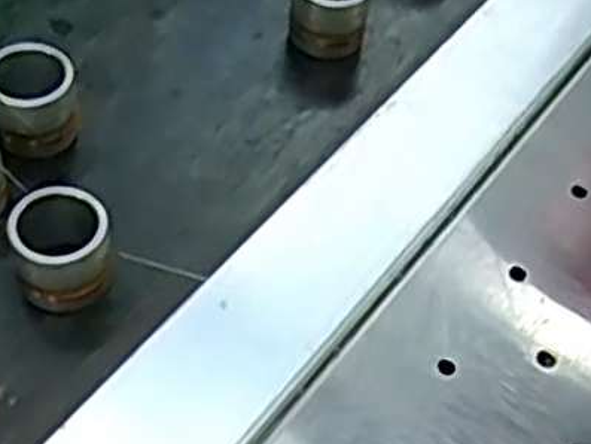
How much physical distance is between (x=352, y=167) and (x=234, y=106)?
1.94 inches

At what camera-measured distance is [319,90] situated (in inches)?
13.34

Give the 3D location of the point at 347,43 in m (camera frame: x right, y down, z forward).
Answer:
(0.017, -0.057, 0.337)

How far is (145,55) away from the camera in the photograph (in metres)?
0.339

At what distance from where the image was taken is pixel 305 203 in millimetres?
294

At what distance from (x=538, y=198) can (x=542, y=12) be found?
8.2cm

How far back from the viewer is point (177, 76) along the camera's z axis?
33.6 cm

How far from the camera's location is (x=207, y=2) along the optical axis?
36.2 centimetres

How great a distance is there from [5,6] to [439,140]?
5.85 inches

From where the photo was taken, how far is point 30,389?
262mm

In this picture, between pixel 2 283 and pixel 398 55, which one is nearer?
pixel 2 283

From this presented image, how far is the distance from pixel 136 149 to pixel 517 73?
4.91 inches

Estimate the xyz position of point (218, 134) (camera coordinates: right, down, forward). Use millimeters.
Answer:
(-24, -27, 321)

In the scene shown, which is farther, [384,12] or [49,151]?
[384,12]

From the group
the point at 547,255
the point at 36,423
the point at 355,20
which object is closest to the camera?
the point at 36,423

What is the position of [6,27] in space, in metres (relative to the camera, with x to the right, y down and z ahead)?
(-0.093, -0.062, 0.339)

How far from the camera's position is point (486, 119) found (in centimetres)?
32.2

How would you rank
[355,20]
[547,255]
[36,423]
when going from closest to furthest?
[36,423] < [547,255] < [355,20]

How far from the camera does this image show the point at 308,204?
29.3cm

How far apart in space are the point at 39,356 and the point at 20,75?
0.270ft

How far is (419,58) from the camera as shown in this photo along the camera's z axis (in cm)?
35.1

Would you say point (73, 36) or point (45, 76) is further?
point (73, 36)
